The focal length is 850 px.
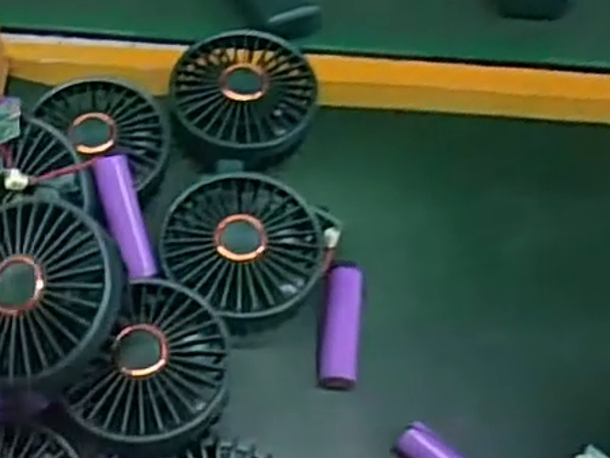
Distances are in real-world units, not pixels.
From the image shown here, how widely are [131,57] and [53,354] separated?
283mm

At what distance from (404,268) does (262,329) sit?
0.321 ft

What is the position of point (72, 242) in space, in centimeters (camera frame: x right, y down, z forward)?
(-10.4, 0.6, 37.3)

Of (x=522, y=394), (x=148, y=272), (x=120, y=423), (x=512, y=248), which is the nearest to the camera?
(x=120, y=423)

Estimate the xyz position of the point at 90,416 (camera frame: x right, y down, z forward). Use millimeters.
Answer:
(-98, 87, 382)

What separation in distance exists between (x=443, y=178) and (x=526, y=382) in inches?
5.20

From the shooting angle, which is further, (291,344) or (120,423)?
(291,344)

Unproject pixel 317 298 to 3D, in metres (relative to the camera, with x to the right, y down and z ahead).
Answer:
(0.005, 0.039, 0.498)

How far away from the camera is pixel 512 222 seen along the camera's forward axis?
0.542 meters

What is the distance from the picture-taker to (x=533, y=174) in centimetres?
54.9

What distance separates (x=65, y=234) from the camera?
37.4 cm

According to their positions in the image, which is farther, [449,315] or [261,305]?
[449,315]

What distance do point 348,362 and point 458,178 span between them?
0.483 ft

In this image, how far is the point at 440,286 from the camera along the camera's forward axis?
0.526m

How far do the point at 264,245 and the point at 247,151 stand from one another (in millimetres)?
70

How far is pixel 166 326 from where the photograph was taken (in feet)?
1.375

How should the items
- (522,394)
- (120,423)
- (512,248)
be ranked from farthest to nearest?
1. (512,248)
2. (522,394)
3. (120,423)

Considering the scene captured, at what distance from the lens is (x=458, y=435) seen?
0.478 m

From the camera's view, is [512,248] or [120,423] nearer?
[120,423]

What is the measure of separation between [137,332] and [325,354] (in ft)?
0.377

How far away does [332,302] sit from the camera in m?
0.486

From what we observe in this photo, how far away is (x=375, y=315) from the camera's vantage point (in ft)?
1.694

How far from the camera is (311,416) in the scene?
0.484 metres
